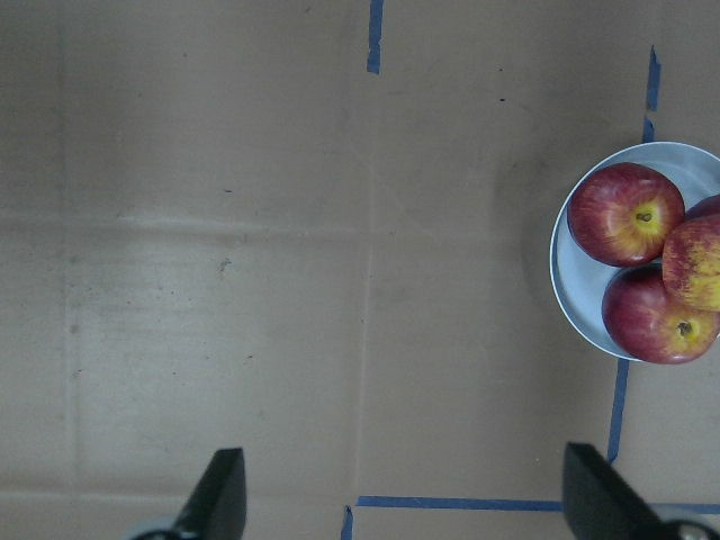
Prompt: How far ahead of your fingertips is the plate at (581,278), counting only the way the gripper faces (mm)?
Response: 285 millimeters

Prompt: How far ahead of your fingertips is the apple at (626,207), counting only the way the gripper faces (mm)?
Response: 224 millimeters

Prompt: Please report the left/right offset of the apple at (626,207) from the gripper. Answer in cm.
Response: 17.4 centimeters right

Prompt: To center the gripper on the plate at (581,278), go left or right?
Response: right

